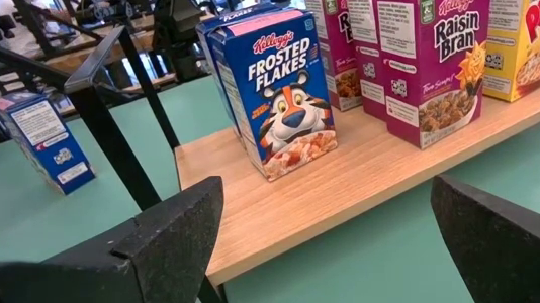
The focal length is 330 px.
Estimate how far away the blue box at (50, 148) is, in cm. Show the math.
True size ≈ 14.1 cm
Opposite edges: (13, 94), (77, 187)
Size in pixels = √((77 − 13)² + (187 − 94)²) = 113 px
Distance = focal length × true size / size in pixels = 330 × 14.1 / 113 = 41.2 cm
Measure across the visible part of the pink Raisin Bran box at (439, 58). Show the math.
True size ≈ 7.9 cm
Opposite edges: (383, 58), (484, 58)
Size in pixels = 484 − 383 = 101 px
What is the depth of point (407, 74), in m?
0.244
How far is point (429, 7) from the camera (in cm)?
21.4
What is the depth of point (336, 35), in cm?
30.8
